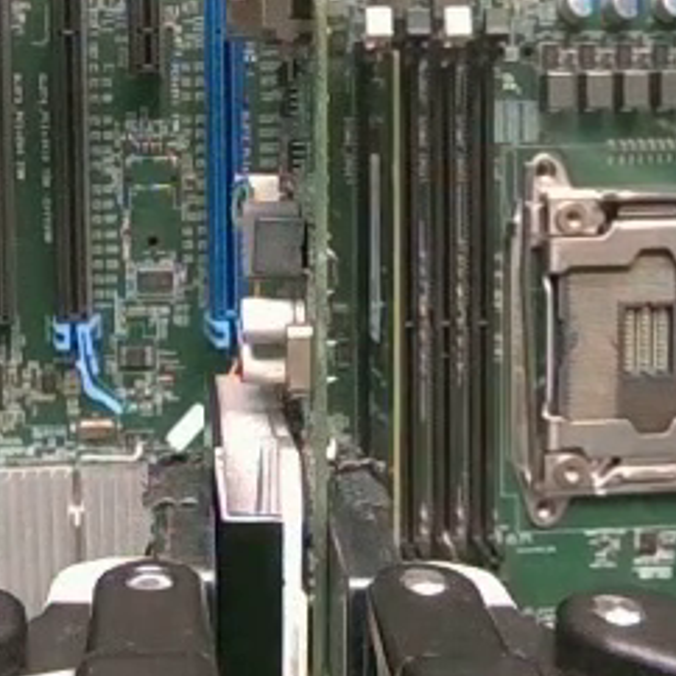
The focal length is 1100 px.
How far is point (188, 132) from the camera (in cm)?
29.4
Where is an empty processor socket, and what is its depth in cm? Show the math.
Pixel: (646, 331)
Endpoints: (642, 189), (647, 494)
Apparent size = √((647 - 642)² + (494 - 189)²) = 305 px
Physical size ≈ 8.4 cm
Distance from the camera = focal length · physical size / apparent size = 1100 · 8.4 / 305 = 30.3 cm
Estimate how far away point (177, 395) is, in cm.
29.7
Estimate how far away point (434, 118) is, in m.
0.294
